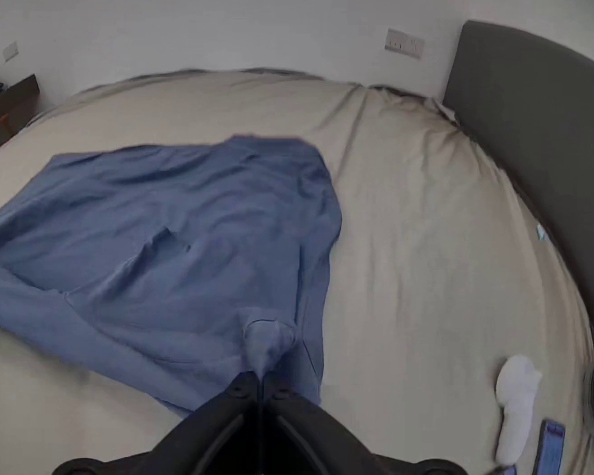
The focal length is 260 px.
- Find the distance between the surface at x=100, y=140 and the camera.
- 49.7 cm.
- Determine whether the surface at x=379, y=154 is positioned farther from the camera than the surface at x=462, y=132.
- Nope.
- How far is the surface at x=339, y=118 from the surface at x=100, y=140?
- 63.0 cm.
- what depth is the surface at x=120, y=196 at
- 33.8 cm.
- Please estimate how far the surface at x=379, y=154 lies from the surface at x=462, y=132.
- 61.5 cm.
- What depth would a depth sensor at the camera report for the surface at x=345, y=392?
- 21.1 cm.
